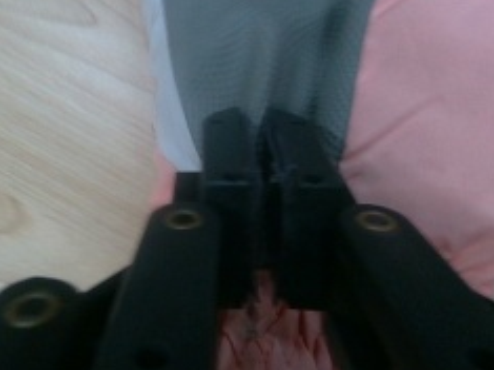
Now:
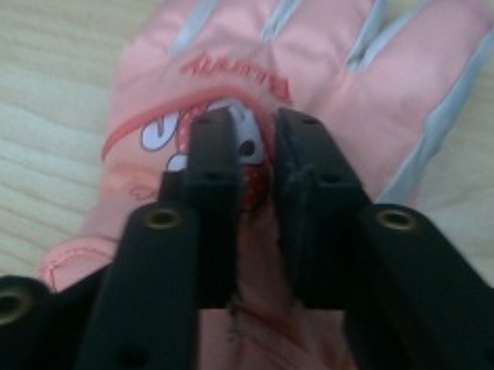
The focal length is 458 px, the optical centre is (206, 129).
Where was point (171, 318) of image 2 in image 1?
on the gripper
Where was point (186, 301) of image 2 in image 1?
on the gripper
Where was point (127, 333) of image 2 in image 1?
on the gripper
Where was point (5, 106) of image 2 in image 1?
out of view
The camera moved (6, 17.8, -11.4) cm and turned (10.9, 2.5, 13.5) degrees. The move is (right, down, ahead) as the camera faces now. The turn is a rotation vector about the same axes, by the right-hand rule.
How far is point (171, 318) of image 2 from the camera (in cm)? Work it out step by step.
Same point in image 1: it moves with the camera, so can't triangulate
Depth by eye ≈ 5.3 cm
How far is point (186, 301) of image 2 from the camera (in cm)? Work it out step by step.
Same point in image 1: it moves with the camera, so can't triangulate
Depth by eye ≈ 5.5 cm
